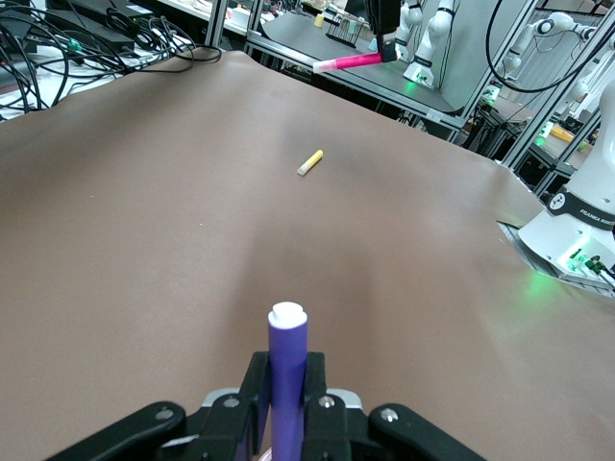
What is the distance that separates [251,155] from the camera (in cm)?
69.2

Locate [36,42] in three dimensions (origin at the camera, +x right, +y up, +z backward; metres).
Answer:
(-0.471, 0.330, -0.635)

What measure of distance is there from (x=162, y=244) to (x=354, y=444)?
1.231 ft

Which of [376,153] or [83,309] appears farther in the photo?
[376,153]

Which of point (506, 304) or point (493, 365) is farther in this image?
point (506, 304)

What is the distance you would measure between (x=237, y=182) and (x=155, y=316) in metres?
0.297

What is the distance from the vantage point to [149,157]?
563 millimetres

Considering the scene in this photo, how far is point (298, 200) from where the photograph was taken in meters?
0.619

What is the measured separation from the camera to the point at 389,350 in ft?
1.391

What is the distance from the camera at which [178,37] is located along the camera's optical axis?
103.2 cm

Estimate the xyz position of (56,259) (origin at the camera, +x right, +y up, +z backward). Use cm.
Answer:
(-24.6, -2.4, -35.7)

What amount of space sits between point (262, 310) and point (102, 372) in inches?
6.33

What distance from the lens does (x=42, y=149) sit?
0.483 metres

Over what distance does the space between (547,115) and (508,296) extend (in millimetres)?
911

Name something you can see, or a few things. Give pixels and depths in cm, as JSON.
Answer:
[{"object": "small yellow pen", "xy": [309, 163], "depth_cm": 73.0}]

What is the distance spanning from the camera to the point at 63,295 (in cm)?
33.0

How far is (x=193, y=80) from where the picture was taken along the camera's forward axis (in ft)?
2.959

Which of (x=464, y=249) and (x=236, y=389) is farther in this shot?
(x=464, y=249)
